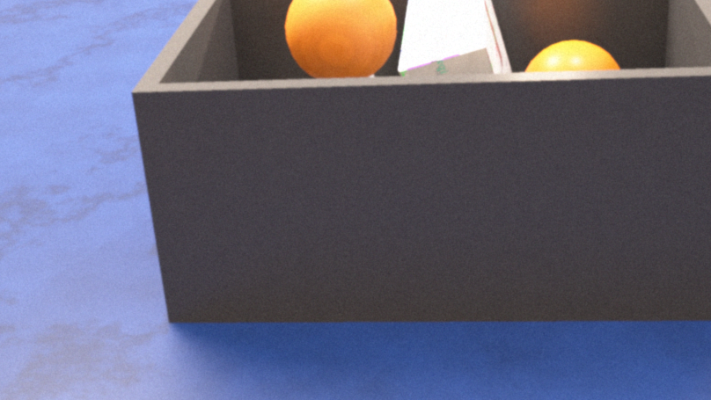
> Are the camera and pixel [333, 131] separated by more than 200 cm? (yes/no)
no
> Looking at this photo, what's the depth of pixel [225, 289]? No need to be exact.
75 cm
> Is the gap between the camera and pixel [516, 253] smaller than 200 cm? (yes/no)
yes
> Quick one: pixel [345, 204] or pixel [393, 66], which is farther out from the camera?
pixel [393, 66]
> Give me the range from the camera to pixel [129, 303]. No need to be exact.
79 cm
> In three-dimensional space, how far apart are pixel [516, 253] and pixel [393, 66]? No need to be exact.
27 cm
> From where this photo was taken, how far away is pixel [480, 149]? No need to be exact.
68 cm
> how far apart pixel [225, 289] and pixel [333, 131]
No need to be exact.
14 cm
